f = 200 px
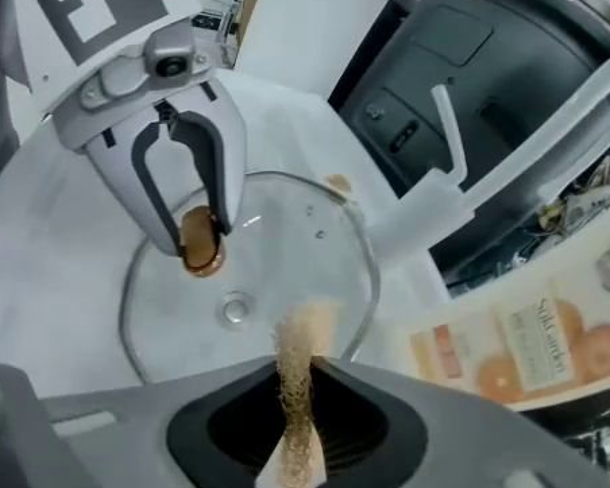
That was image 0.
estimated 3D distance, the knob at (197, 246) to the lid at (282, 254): 17.9 cm.
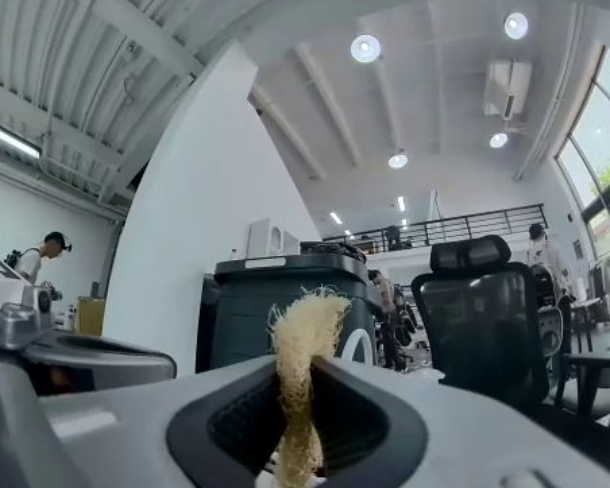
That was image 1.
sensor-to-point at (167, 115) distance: 138.3 cm.
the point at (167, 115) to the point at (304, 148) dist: 477.8 cm.
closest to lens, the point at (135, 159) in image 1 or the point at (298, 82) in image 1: The point at (135, 159) in image 1.
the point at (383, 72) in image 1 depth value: 338.6 cm.
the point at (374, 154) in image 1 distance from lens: 577.7 cm.
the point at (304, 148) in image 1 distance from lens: 570.6 cm.
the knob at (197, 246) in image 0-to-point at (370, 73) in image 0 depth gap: 29.9 cm.
